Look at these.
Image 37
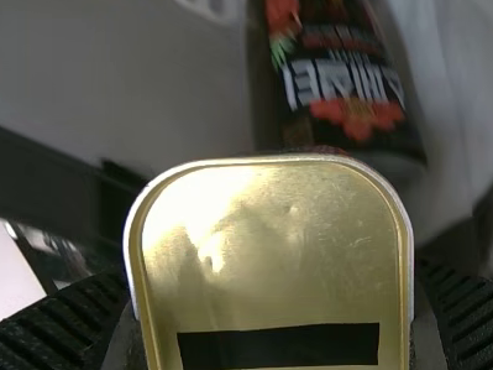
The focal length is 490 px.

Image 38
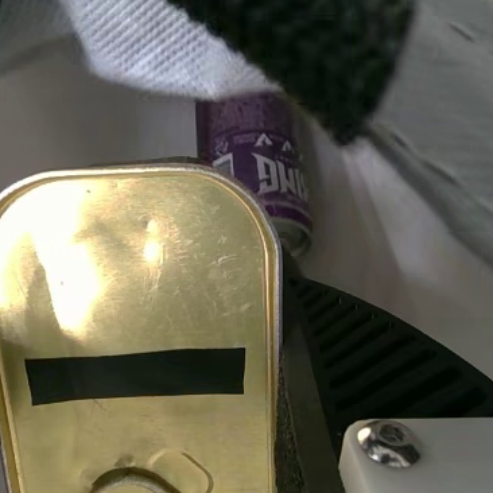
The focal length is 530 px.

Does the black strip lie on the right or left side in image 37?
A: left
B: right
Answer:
B
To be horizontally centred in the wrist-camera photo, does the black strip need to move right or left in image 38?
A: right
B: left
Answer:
A
